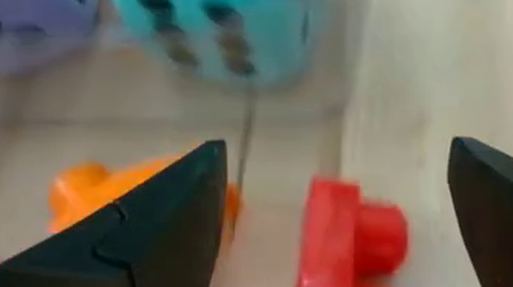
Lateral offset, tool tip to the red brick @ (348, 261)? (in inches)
Right by 0.3 inches
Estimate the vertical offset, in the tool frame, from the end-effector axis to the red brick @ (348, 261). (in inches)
Down by 2.6 inches
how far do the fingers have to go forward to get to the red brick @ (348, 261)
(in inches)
1.7 inches
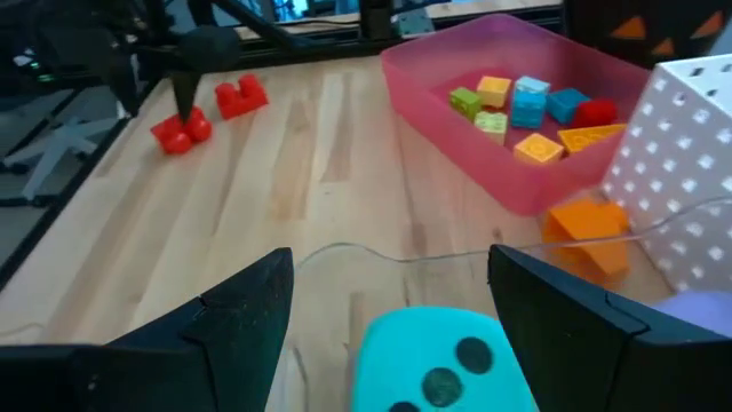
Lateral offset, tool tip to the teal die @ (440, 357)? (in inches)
Right by 1.0 inches
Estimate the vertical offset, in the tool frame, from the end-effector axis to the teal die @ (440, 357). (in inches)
Down by 2.9 inches
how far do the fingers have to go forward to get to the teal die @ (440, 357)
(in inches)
1.7 inches
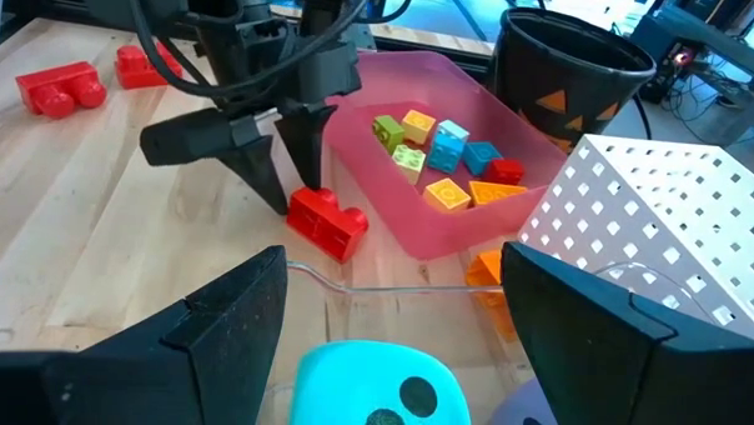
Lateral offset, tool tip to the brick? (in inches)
Left by 1.6 inches
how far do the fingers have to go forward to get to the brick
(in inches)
7.8 inches
